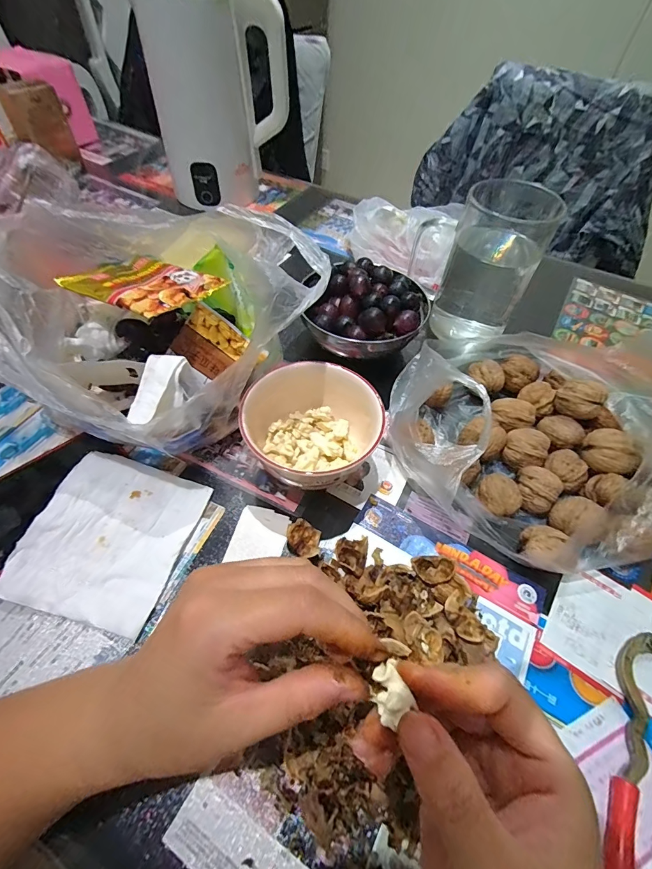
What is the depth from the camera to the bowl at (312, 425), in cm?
33.3
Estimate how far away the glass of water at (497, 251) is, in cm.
41.3
